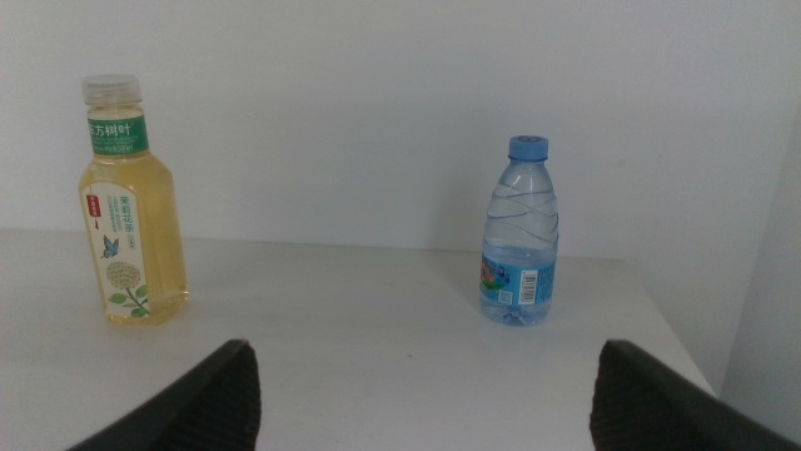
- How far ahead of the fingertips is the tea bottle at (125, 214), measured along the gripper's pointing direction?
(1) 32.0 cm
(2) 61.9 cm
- 1
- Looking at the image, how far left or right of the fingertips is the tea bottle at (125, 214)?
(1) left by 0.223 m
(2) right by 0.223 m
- 1
